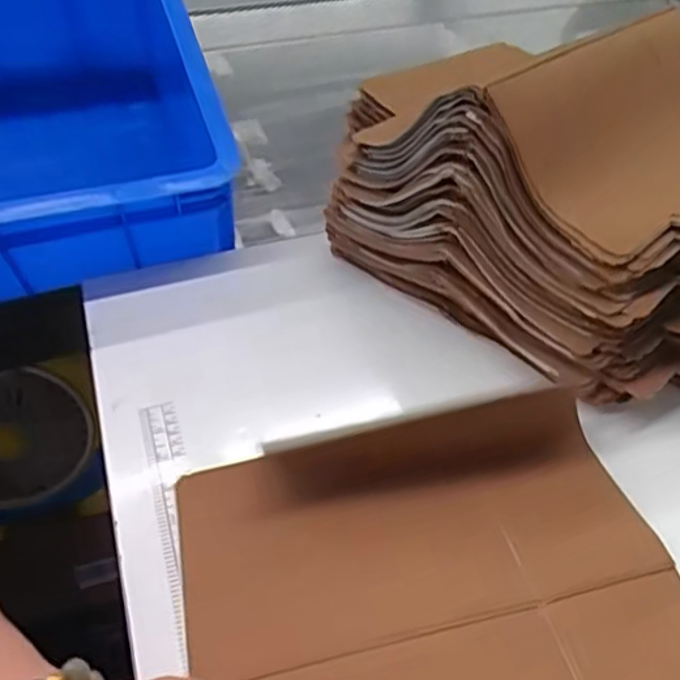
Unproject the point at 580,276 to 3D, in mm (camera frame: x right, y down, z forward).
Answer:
(144, -38, 427)

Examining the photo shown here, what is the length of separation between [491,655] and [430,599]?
0.040 m

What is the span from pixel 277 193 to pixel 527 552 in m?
0.509

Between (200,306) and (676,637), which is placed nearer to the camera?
(676,637)

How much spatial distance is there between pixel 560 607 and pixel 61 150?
69.7 cm

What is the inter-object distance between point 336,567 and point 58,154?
2.021ft

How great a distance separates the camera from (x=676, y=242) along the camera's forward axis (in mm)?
418

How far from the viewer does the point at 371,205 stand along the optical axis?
0.517 metres

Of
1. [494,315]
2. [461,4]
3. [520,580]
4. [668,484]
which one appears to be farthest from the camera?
[461,4]

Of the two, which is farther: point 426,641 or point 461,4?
point 461,4

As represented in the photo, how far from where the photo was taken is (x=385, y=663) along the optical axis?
12.90 inches

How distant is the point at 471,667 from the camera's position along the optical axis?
325 mm

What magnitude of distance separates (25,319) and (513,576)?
43.9 centimetres

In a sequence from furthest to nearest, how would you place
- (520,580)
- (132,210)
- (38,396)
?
(38,396), (132,210), (520,580)

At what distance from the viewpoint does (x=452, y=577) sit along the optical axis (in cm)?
35.5

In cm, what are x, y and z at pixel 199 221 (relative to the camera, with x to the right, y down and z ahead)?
(-10.7, -9.0, 58.2)

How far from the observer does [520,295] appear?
1.496ft

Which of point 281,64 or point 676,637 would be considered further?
point 281,64

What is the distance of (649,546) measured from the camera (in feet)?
1.171

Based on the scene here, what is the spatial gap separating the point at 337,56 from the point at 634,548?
0.663 m

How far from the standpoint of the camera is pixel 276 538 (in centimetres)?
38.2

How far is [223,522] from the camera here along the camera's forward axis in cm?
39.8

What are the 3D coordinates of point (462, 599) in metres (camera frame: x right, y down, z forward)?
(0.061, 0.129, 0.347)
